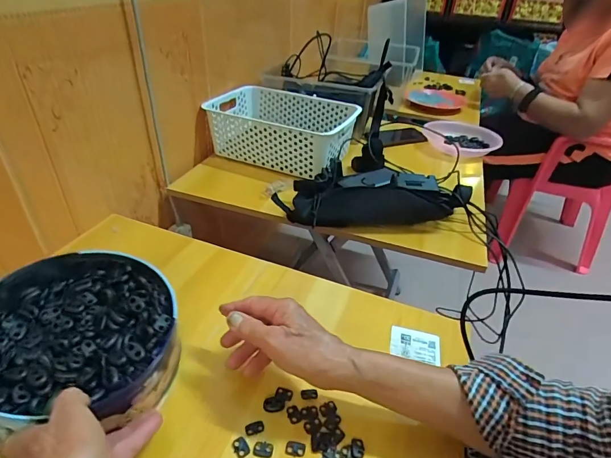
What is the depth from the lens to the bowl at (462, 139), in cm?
100.3
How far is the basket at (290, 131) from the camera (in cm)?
87.2
